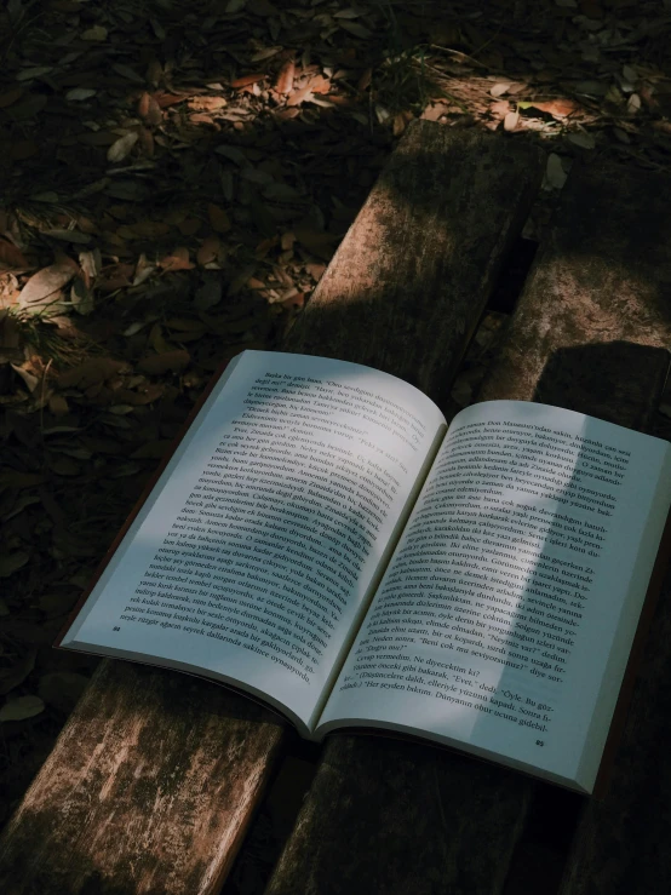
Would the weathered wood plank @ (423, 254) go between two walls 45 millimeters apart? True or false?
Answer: False.
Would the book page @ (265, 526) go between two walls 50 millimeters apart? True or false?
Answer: False.
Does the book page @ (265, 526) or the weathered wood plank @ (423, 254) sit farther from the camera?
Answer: I'd go with the weathered wood plank.
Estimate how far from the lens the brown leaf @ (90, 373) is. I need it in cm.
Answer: Approximately 120.4 centimeters.
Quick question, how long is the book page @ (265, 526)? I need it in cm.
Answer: I'd say 19.2 centimeters.
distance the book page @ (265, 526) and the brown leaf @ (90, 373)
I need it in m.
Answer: Roughly 0.450 meters in a straight line.
